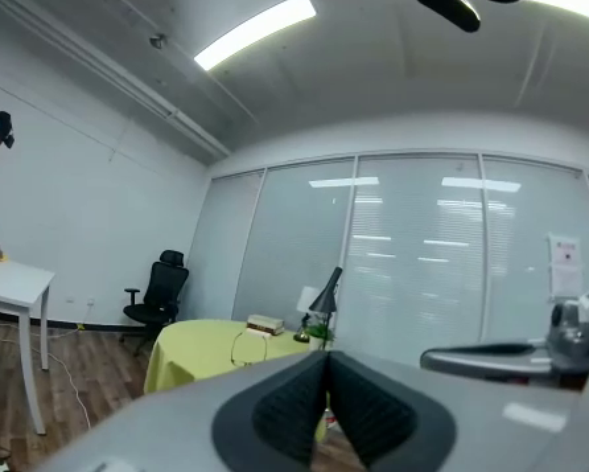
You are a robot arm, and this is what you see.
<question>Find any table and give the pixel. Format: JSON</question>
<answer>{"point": [205, 348]}</answer>
